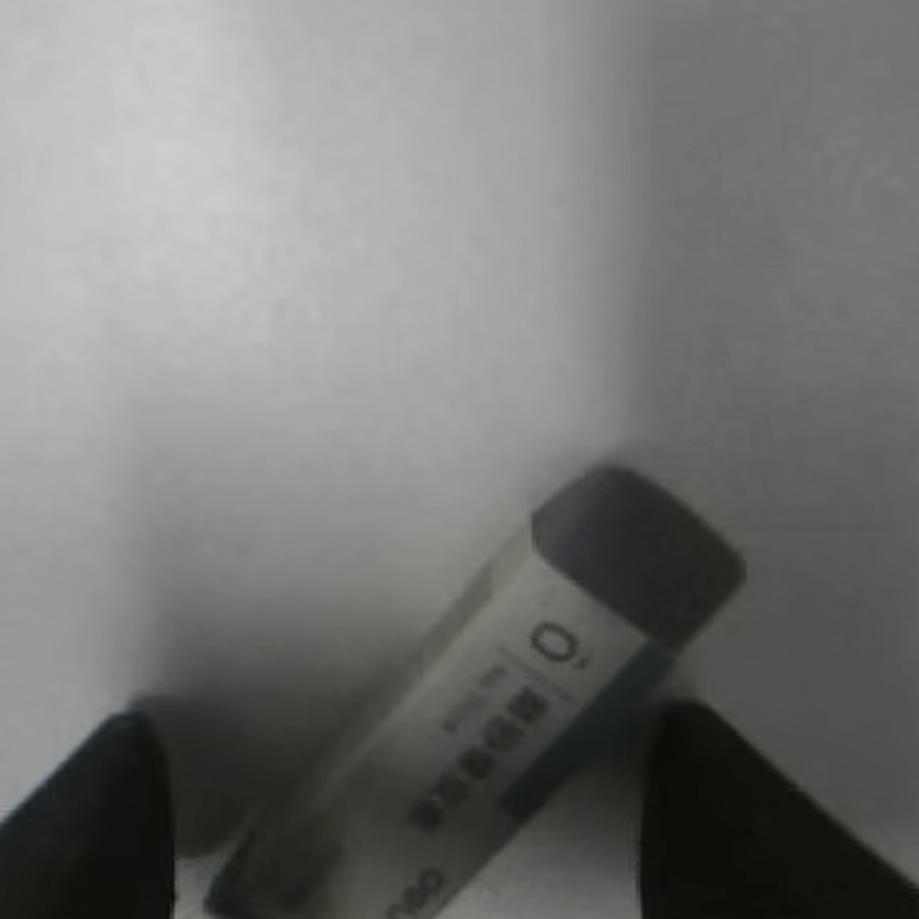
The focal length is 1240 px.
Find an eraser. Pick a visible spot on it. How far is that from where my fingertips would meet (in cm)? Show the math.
Where the fingertips would meet: pixel (416, 811), depth ≈ 12.1 cm
Eraser: pixel (482, 758), depth ≈ 11.2 cm
Forward = object depth − fingertip depth = 11.2 − 12.1 = -0.9 cm
Right of the fingertips ≈ 0.6 cm
Down from the fingertips ≈ -0.7 cm
Straight-line distance = √(forward² + right² + down²) = √((-0.9)² + 0.6² + (-0.7)²) = 1.3 cm
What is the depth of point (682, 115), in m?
0.10
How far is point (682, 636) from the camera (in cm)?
10.7
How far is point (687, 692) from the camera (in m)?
0.12
